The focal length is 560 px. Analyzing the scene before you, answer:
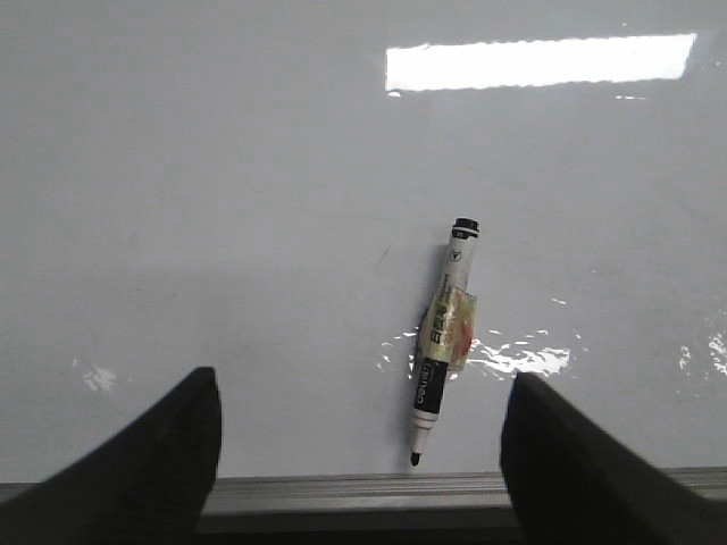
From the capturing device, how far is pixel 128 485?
0.072 m

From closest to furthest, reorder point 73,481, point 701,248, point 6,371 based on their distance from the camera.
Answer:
point 73,481, point 6,371, point 701,248

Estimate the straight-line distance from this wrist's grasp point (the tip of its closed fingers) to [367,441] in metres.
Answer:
0.217

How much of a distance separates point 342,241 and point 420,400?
0.336ft

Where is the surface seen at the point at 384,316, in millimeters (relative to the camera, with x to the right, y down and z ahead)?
(12, 39, 330)

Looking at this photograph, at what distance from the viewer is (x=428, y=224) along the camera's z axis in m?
0.339

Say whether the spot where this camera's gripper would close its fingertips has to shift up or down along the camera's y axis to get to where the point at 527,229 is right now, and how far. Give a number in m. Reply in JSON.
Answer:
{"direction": "up", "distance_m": 0.045}

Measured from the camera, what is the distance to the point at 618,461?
82mm

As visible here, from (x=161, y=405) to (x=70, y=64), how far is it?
1.068ft

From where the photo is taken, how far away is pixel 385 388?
1.064 feet

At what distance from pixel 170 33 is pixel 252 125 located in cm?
7.9

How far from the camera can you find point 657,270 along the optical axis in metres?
0.338

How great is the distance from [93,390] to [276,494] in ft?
0.389

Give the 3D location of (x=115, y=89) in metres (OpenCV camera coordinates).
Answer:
(-0.153, -0.098, 0.346)

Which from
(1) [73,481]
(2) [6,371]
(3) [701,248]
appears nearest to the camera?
(1) [73,481]

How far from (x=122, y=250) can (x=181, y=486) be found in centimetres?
26.8

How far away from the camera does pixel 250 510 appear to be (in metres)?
0.310

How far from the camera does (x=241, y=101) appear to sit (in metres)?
0.348

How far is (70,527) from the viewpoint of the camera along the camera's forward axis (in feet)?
0.203

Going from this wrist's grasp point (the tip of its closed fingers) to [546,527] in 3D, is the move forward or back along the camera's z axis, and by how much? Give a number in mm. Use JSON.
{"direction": "back", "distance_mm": 22}

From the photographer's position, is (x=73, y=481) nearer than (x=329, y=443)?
Yes

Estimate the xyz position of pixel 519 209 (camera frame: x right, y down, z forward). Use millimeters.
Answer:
(95, -25, 341)

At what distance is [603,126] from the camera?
351 mm

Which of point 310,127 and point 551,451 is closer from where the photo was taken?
point 551,451

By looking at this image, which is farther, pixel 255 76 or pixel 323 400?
pixel 255 76

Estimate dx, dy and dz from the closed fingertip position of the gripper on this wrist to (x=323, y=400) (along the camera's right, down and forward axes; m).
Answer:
(-0.023, 0.053, 0.206)

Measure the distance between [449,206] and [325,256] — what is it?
8.1 cm
